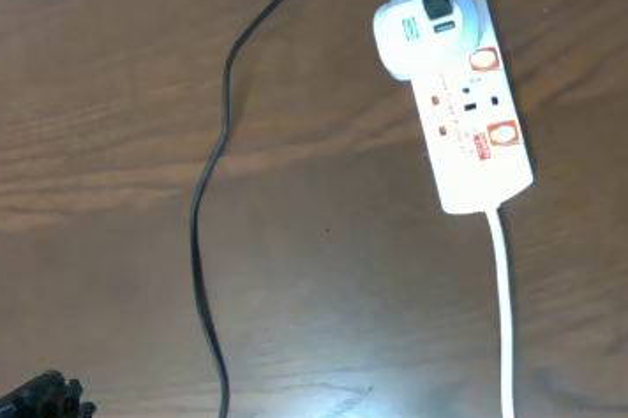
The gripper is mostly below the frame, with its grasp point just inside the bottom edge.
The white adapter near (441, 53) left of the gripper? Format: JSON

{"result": false}

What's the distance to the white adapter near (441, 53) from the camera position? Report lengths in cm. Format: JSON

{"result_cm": 37.5}

